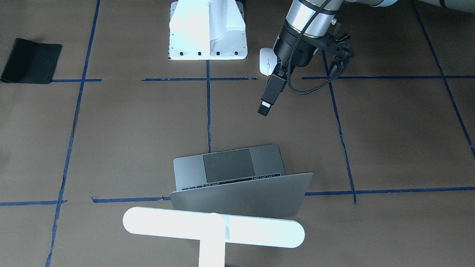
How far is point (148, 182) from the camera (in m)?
0.842
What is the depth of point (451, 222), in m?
0.838
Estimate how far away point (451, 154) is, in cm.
92.2
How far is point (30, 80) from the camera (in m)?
0.969
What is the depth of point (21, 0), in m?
1.109
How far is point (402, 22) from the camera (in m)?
1.141
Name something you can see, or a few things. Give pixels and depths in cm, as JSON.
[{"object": "grey open laptop", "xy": [254, 183], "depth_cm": 64.2}]
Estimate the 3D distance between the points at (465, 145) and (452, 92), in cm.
19.8
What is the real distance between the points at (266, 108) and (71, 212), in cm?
58.0
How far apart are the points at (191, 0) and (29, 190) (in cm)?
70.8
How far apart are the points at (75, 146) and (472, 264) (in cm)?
111.5
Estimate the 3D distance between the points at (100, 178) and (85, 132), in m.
0.156
